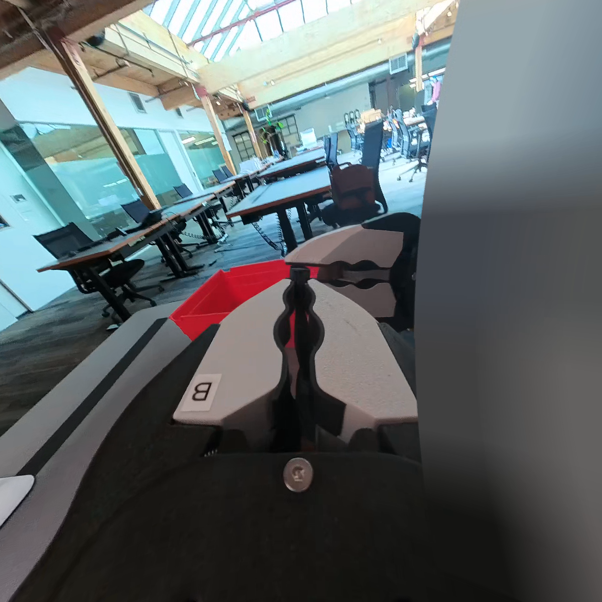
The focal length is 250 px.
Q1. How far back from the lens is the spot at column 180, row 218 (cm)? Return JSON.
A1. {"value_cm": 311}

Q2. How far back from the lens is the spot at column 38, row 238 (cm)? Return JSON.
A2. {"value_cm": 233}

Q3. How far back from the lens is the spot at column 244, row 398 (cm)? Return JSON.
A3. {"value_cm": 7}

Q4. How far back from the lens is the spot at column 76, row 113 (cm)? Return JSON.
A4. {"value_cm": 462}

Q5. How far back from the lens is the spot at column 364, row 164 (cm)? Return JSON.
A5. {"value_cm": 211}

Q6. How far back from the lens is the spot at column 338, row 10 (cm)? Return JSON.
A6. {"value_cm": 458}

